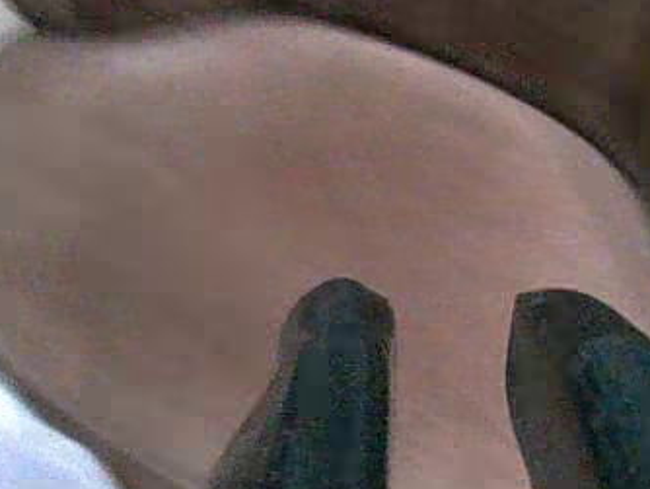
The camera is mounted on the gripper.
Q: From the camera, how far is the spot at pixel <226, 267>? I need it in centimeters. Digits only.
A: 56.3
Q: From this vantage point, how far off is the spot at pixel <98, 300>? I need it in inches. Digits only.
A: 22.0
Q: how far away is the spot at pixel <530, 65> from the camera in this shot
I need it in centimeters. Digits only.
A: 76.6
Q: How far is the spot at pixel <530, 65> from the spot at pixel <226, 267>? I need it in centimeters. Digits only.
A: 39.0
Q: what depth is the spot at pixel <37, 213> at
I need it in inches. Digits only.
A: 23.4
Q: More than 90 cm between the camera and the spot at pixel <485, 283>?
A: No
